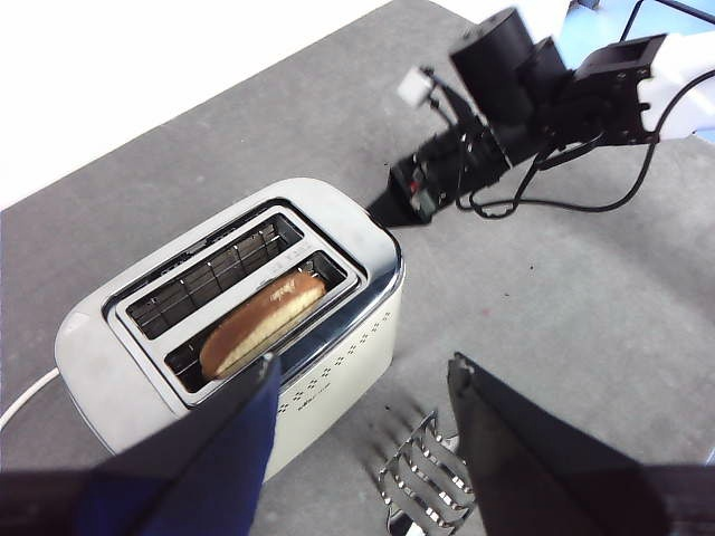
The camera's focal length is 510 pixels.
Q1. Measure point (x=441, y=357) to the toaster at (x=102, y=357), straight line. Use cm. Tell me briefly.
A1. Just about 33.1 cm.

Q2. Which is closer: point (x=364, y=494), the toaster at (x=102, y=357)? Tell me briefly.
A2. It looks like the toaster at (x=102, y=357) is nearer.

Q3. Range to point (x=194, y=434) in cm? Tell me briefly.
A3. Maybe 8.9 cm.

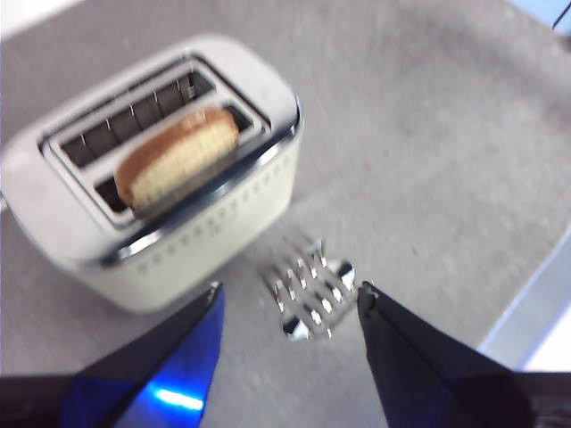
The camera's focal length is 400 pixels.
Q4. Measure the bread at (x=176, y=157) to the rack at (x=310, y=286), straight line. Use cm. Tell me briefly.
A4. Just about 25.1 cm.

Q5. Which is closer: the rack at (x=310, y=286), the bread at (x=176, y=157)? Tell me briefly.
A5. It looks like the bread is nearer.

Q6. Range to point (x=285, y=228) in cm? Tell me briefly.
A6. Maybe 52.0 cm.

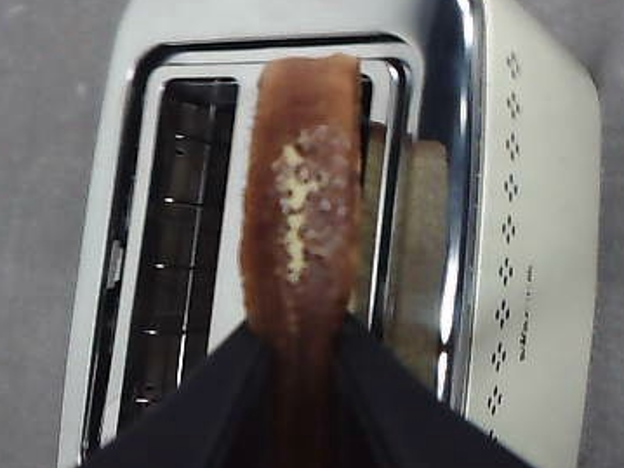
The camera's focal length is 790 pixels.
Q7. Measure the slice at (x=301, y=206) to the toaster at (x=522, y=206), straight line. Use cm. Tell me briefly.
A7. Just about 17.1 cm.

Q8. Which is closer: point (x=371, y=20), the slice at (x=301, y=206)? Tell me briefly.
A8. It looks like the slice at (x=301, y=206) is nearer.

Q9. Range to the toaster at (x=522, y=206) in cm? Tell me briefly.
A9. Maybe 26.6 cm.

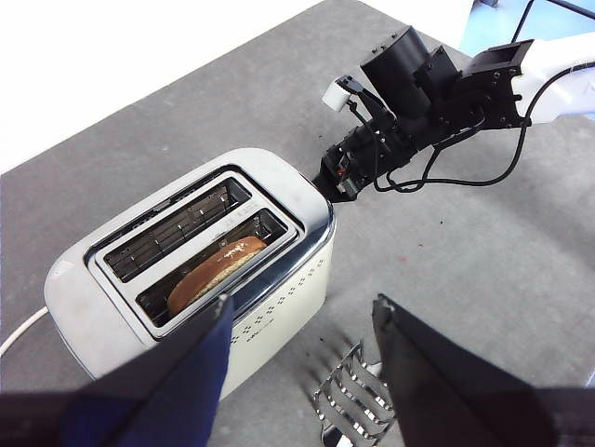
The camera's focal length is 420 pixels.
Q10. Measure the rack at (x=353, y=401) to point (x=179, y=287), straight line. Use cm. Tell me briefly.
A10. Just about 24.4 cm.

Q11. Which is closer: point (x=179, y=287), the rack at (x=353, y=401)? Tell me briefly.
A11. It looks like point (x=179, y=287) is nearer.

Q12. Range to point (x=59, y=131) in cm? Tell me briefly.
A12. Maybe 68.5 cm.

